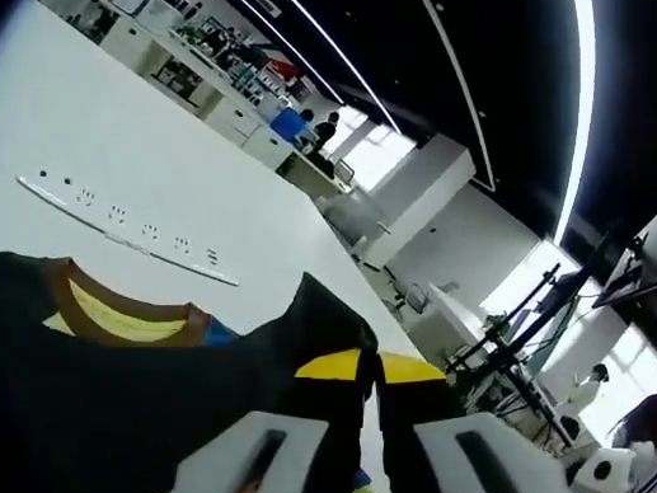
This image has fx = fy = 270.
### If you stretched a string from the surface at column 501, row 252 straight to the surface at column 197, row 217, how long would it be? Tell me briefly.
Roughly 4.83 metres in a straight line.

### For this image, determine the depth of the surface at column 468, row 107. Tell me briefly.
The camera is 2.87 metres from the surface at column 468, row 107.

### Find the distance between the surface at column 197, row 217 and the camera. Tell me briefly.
Approximately 0.33 metres.

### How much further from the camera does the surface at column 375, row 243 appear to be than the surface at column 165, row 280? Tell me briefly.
Something like 3.96 metres.

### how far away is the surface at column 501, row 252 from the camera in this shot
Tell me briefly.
Roughly 3.98 metres from the viewpoint.

